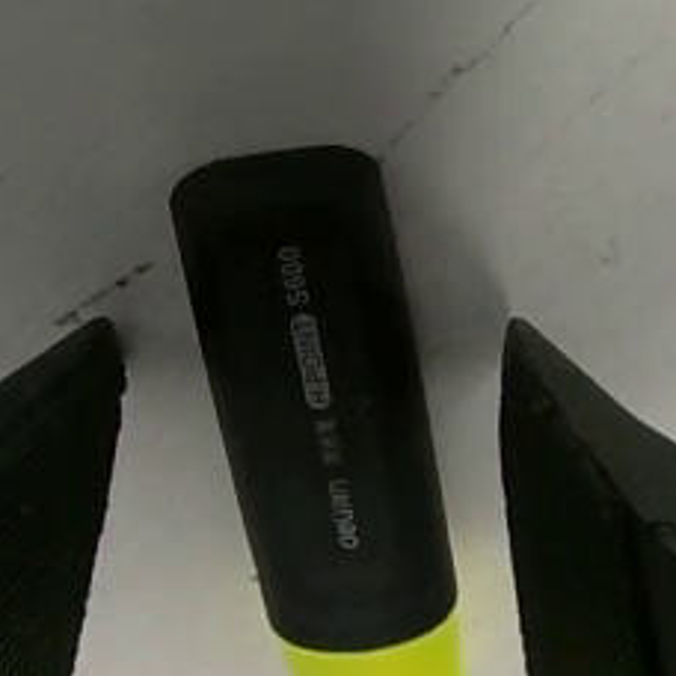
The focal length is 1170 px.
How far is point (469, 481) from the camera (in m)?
0.166
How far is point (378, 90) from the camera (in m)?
0.128
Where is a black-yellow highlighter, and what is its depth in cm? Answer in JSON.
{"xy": [289, 253], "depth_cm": 12.8}
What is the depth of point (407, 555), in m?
0.153
